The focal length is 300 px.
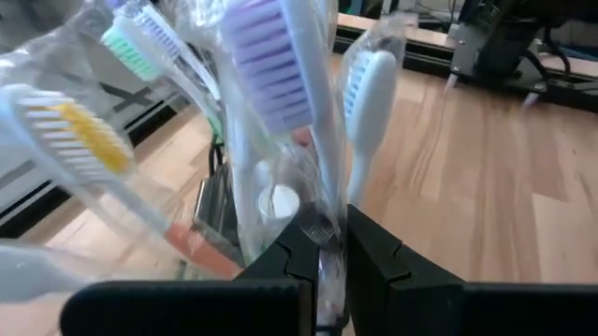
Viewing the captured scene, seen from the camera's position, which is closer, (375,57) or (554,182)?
(375,57)

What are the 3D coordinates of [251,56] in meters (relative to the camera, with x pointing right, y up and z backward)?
(-0.011, 0.025, -0.069)

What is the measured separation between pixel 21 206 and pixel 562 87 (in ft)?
2.093

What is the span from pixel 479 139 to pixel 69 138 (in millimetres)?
401

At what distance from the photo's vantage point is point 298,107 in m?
0.077

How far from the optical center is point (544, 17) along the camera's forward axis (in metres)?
0.373

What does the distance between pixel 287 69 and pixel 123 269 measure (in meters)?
0.239

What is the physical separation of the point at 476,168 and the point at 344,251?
304 millimetres

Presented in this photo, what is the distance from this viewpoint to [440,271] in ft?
0.203

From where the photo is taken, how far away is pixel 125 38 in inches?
5.14

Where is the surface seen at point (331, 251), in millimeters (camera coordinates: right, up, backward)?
(10, -26, -95)

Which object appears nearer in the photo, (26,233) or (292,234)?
(292,234)

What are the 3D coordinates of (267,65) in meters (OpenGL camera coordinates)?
(-0.007, 0.024, -0.070)

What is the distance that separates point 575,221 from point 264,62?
350 mm

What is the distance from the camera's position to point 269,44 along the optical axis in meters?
0.068

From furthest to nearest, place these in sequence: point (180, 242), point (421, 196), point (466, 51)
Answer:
point (466, 51) > point (421, 196) > point (180, 242)

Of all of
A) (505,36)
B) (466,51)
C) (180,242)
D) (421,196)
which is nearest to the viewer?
(180,242)

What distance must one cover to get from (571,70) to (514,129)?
0.643ft

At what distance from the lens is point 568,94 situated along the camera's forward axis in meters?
0.413

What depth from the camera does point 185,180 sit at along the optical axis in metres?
0.307

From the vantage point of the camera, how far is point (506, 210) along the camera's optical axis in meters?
0.289

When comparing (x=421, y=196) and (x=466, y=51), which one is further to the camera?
(x=466, y=51)

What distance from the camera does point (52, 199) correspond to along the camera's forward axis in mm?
276
